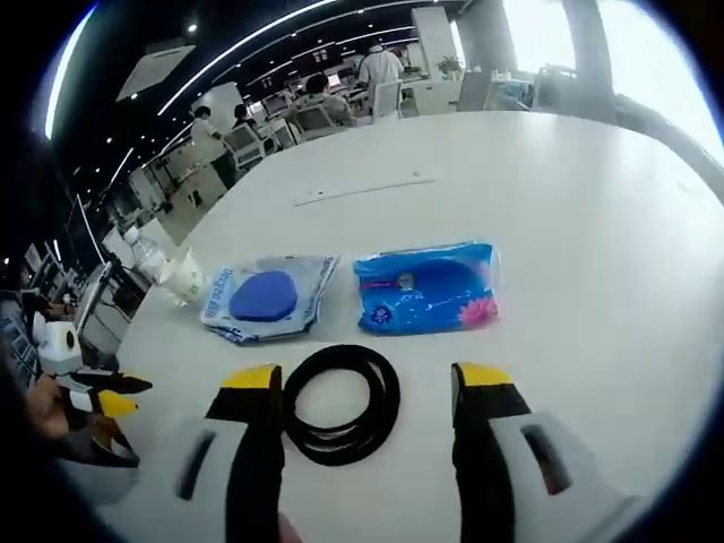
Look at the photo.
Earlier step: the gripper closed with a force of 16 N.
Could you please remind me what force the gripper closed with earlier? 16 N.
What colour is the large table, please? White.
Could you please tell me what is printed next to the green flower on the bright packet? The flower is pink, not green.
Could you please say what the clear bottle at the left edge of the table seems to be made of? It seems to be made of clear plastic.
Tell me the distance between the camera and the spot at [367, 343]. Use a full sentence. Along the camera's viewing axis, the spot at [367, 343] is 21.5 cm out.
